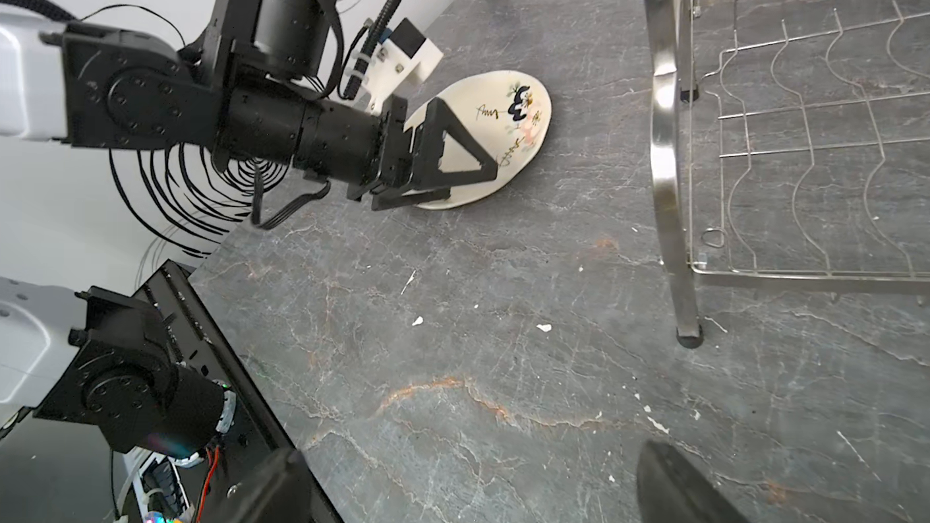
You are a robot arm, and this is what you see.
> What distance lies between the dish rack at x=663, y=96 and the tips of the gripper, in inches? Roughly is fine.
7
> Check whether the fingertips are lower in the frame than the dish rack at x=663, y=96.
yes
